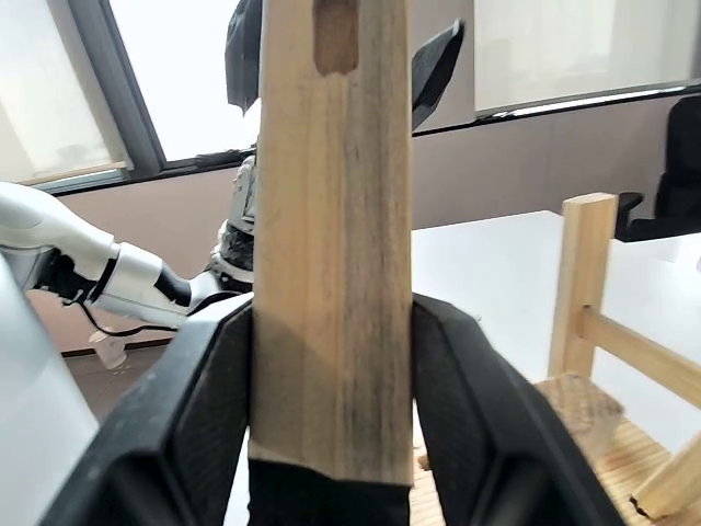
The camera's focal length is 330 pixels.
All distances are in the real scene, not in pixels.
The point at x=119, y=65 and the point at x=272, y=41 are 169.9 cm apart.
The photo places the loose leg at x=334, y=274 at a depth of 8.5 cm.
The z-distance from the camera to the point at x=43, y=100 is 137.6 cm.
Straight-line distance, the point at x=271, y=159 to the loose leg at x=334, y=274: 3.8 cm.
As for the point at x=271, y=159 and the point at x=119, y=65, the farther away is the point at x=119, y=65.
